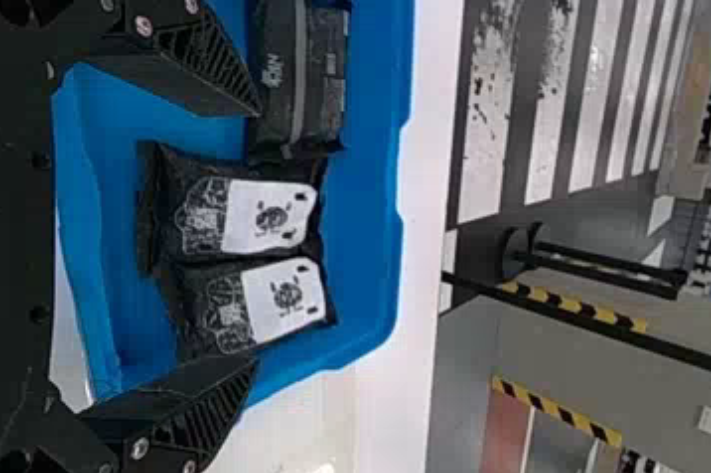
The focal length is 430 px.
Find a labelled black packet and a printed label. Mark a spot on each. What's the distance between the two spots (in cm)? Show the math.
Labelled black packet: pixel (241, 303), depth ≈ 31.5 cm
Printed label: pixel (283, 287), depth ≈ 33.7 cm
Difference in the image plane ≈ 2.6 cm
Depth difference = 33.7 - 31.5 = 2.2 cm
Distance = √(difference in the image plane² + depth difference²) = √(2.6² + 2.2²) = 3.4 cm
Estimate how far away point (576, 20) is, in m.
2.617
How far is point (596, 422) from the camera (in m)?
2.363
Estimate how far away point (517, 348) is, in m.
2.612
